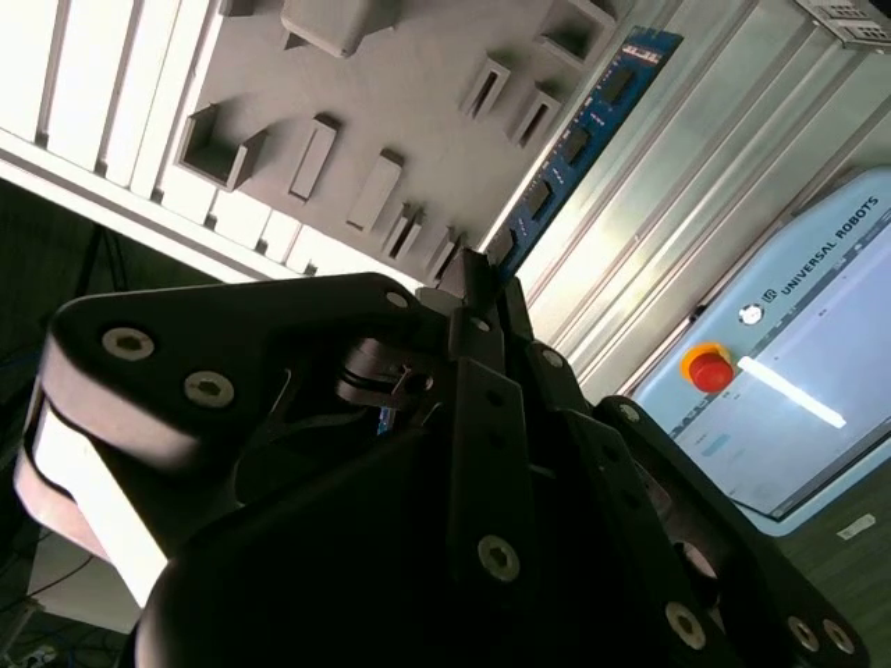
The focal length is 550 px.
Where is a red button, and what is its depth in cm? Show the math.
Position in the image: (710, 369)
Endpoints: (696, 359), (724, 387)
Size in the image = √((724 − 696)² + (387 − 359)²) = 40 px
Actual size ≈ 2.9 cm
Depth = focal length × actual size / size in the image = 550 × 2.9 / 40 = 39.9 cm
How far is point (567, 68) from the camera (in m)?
0.34
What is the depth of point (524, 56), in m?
0.34
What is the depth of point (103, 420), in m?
0.07
